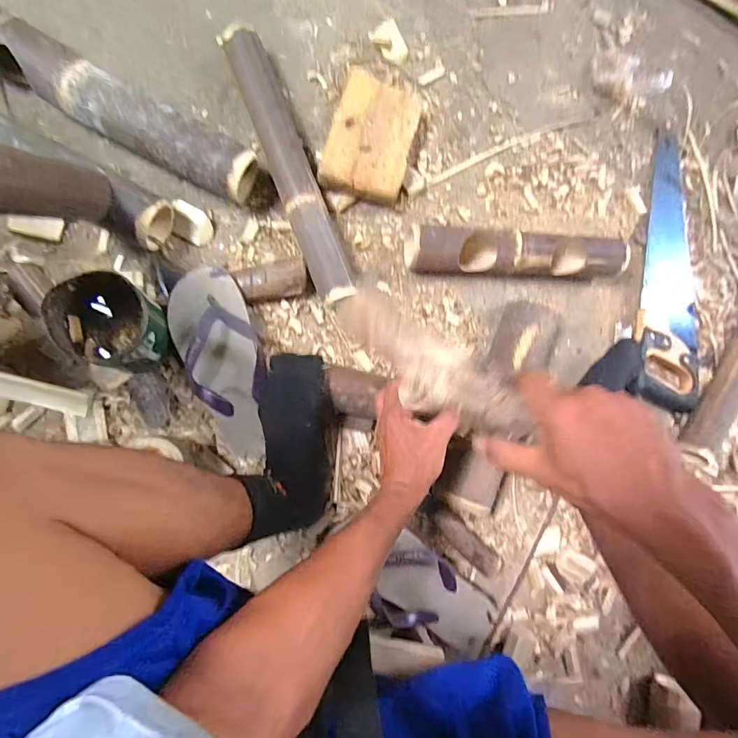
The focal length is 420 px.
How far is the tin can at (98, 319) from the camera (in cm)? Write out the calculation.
Opposite edges: (42, 319), (165, 319)
True size ≈ 15.1 cm
Apparent size = 165 − 42 = 123 px
Depth = focal length × true size ÷ apparent size = 420 × 15.1 ÷ 123 = 51.6 cm
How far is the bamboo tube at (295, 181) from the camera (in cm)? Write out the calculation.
Opposite edges: (237, 26), (340, 298)
True size ≈ 39.5 cm
Apparent size = √((340 − 237)² + (298 − 26)²) = 291 px
Depth = focal length × true size ÷ apparent size = 420 × 39.5 ÷ 291 = 57.0 cm
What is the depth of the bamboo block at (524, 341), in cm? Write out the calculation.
Opposite edges: (534, 302), (510, 373)
True size ≈ 11.0 cm
Apparent size = √((534 − 510)² + (373 − 302)²) = 75 px
Depth = focal length × true size ÷ apparent size = 420 × 11.0 ÷ 75 = 61.6 cm
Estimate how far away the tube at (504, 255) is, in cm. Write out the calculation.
Opposite edges: (404, 250), (630, 255)
True size ≈ 32.9 cm
Apparent size = √((630 − 404)² + (255 − 250)²) = 226 px
Depth = focal length × true size ÷ apparent size = 420 × 32.9 ÷ 226 = 61.1 cm
